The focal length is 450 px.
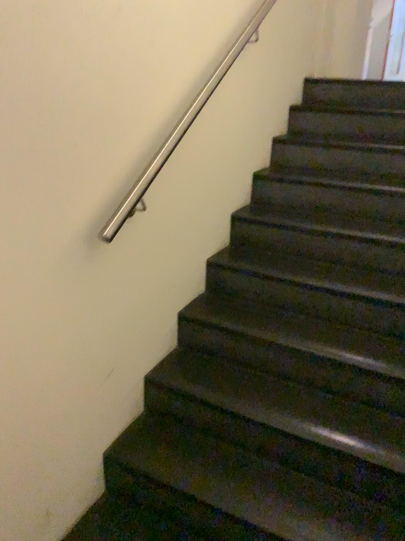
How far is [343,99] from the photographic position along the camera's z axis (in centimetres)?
279

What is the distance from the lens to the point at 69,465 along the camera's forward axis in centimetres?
147

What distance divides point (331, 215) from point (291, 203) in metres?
0.23

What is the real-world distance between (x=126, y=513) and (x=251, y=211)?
4.90 ft

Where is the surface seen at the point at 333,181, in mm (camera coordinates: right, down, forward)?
(690, -433, 2350)

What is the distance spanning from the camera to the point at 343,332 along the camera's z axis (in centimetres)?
181

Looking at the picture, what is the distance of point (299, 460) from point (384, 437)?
0.30 meters

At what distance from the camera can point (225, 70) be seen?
5.94ft

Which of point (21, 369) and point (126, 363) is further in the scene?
point (126, 363)

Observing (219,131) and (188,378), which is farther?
(219,131)

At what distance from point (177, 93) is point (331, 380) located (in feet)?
3.99

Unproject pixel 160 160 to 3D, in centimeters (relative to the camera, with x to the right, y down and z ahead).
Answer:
(-14, -36, 155)

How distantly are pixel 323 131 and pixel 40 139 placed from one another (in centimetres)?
195

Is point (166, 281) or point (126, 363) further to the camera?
point (166, 281)

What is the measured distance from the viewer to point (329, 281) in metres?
1.95

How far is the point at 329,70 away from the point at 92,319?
257cm

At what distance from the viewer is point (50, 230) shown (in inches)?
46.5

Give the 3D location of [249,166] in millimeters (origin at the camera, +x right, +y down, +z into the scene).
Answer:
(248, -512, 2357)

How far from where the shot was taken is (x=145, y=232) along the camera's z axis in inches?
62.5

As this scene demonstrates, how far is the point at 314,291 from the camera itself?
6.48 ft

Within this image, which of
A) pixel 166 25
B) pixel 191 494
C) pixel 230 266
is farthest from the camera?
pixel 230 266

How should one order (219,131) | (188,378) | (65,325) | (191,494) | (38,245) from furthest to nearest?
(219,131)
(188,378)
(191,494)
(65,325)
(38,245)

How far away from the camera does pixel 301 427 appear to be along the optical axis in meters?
1.56
